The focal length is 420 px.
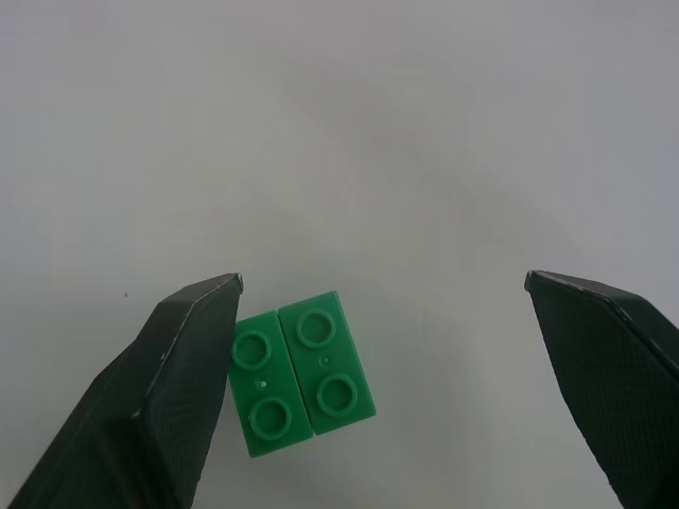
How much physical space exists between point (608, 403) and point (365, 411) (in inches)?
1.95

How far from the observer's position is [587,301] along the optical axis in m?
0.077

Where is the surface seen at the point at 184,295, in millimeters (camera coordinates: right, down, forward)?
(-29, 7, 78)

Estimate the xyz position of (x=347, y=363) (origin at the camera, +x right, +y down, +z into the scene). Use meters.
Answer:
(0.002, 0.026, 0.100)

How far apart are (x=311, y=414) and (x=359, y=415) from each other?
0.011 m

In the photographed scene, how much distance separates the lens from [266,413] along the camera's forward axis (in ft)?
0.318

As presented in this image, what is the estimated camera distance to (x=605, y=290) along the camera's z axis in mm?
78

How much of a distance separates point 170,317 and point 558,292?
0.251 feet

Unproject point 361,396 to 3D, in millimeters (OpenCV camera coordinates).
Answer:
(5, 33, 99)

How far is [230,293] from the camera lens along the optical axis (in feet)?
0.294

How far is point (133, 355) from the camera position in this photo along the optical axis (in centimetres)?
6.3

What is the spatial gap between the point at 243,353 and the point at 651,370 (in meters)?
0.079

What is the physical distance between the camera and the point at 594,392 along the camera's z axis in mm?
75

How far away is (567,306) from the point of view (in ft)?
0.276

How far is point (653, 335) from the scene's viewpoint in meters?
0.064

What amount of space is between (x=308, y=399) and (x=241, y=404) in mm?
16

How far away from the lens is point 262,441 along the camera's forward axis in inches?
3.74
